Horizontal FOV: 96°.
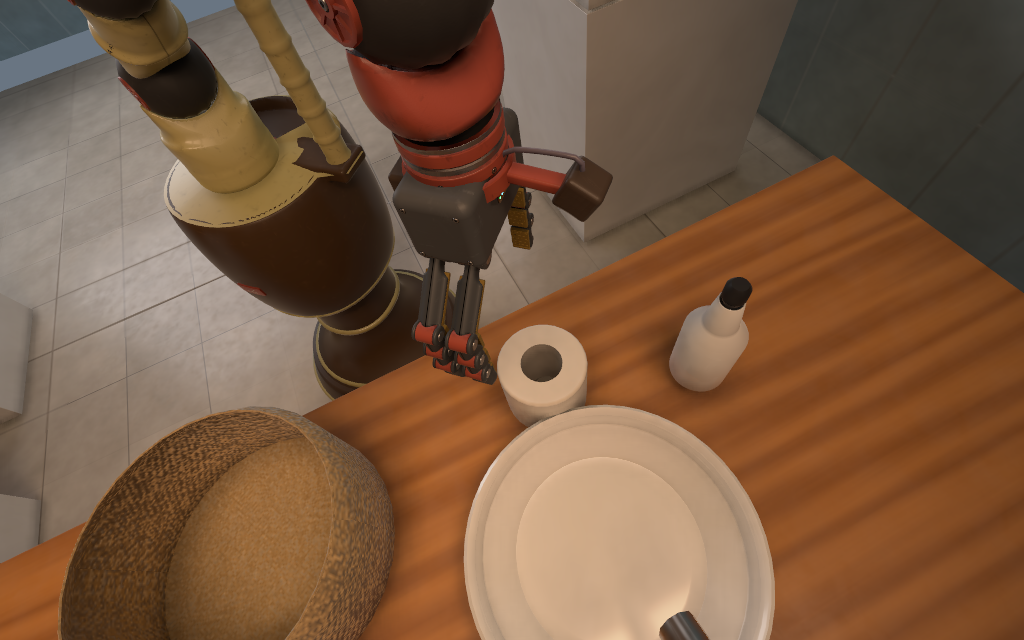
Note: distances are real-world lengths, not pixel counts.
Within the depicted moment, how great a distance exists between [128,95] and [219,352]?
221.9 cm

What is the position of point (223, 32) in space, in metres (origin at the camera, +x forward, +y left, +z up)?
(3.099, 1.940, 1.934)

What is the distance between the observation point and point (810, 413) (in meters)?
0.551

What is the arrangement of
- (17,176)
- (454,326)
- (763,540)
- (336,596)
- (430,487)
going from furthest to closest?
1. (17,176)
2. (430,487)
3. (763,540)
4. (336,596)
5. (454,326)

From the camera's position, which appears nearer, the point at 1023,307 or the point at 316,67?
the point at 1023,307

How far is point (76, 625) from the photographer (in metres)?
0.429

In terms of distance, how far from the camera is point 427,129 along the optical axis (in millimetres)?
222

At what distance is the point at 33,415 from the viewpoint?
5.743 ft

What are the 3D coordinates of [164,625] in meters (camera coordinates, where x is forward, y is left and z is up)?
(0.516, 0.389, -0.342)

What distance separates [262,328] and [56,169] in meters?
1.902

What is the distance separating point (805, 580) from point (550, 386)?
32.3 cm

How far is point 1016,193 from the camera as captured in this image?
4.428 ft

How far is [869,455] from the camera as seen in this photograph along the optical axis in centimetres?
52.0

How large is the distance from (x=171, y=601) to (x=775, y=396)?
754 mm

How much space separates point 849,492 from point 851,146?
1.755m

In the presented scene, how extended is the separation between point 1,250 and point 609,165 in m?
2.924

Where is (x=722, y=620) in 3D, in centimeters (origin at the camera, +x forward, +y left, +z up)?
(44.3, -20.2, -28.9)

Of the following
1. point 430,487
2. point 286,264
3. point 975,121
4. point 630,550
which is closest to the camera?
point 630,550

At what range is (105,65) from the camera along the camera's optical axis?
121.16 inches

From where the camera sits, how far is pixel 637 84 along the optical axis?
1332 mm

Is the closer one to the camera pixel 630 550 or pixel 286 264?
pixel 630 550

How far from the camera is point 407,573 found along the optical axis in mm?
520
